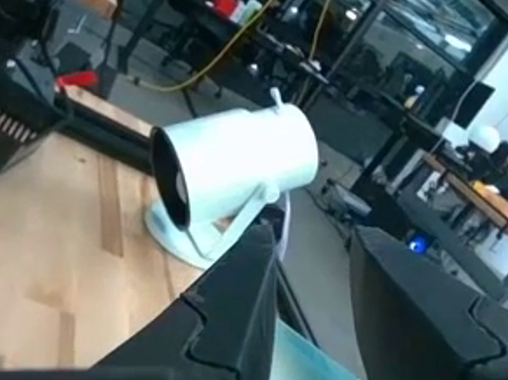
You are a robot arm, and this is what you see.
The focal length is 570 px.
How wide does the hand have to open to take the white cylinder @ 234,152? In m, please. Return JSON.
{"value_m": 0.092}
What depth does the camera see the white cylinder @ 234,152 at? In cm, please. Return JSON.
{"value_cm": 54.9}
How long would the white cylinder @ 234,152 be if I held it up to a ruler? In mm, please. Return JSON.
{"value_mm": 172}
